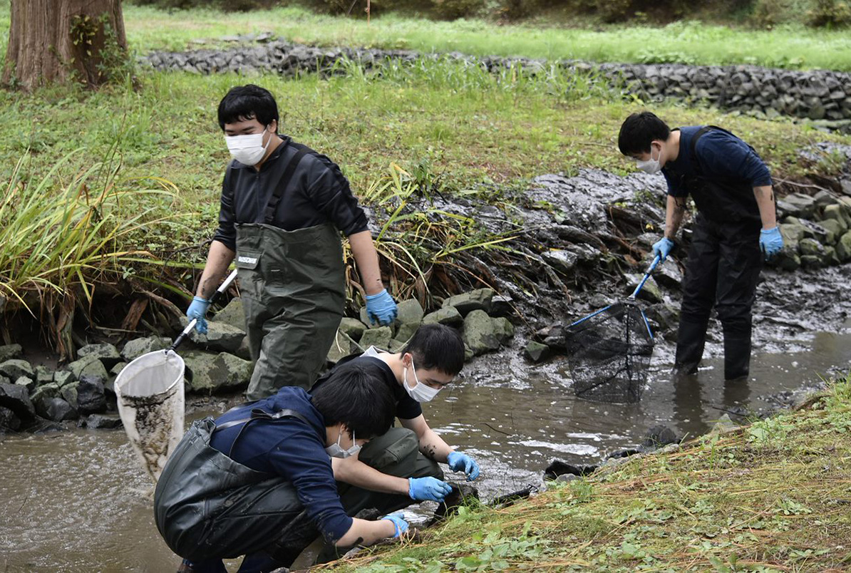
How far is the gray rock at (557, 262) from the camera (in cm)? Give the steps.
Endpoints: (543, 252), (574, 267)
Actual size ≈ 29.9 cm
Size in the image = √((574 − 543)² + (267 − 252)²) = 34 px
Focal length ≈ 880 px
Distance from the camera = focal length × actual size ÷ size in the image = 880 × 29.9 ÷ 34 = 773.9 cm
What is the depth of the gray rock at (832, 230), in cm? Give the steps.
Endpoints: (822, 220), (832, 244)
Actual size ≈ 28.2 cm
Size in the image = √((832 − 822)² + (244 − 220)²) = 26 px
Distance from the camera = focal length × actual size ÷ size in the image = 880 × 28.2 ÷ 26 = 954.5 cm
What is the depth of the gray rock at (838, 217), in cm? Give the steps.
Endpoints: (823, 209), (850, 226)
Actual size ≈ 34.5 cm
Size in the image = √((850 − 823)² + (226 − 209)²) = 32 px
Distance from the camera = focal length × actual size ÷ size in the image = 880 × 34.5 ÷ 32 = 948.8 cm
